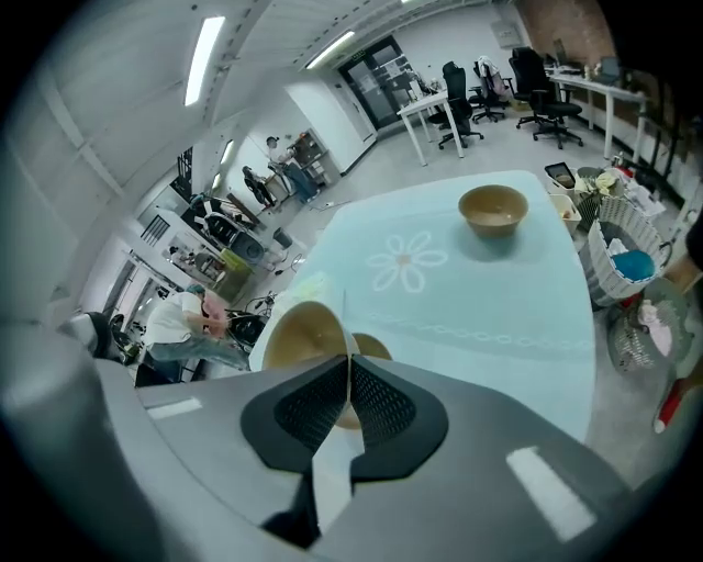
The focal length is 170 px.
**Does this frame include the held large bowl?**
yes

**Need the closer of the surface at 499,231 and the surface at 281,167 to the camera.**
surface at 499,231

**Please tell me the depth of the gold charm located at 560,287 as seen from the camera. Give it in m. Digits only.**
no gold charm visible

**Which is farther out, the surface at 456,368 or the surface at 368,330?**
surface at 368,330

